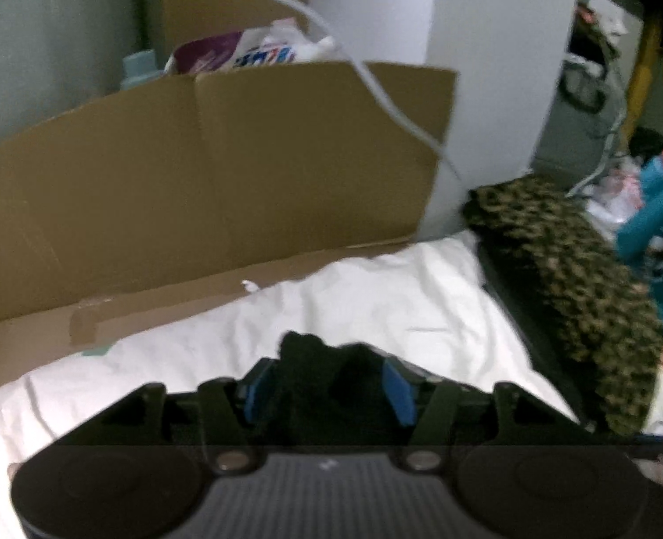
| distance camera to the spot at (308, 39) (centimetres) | 26.3 |
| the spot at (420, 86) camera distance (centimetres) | 24.7 |
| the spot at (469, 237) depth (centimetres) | 38.0 |
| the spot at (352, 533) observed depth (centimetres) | 3.9 |
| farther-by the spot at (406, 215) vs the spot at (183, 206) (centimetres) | 9.0 |
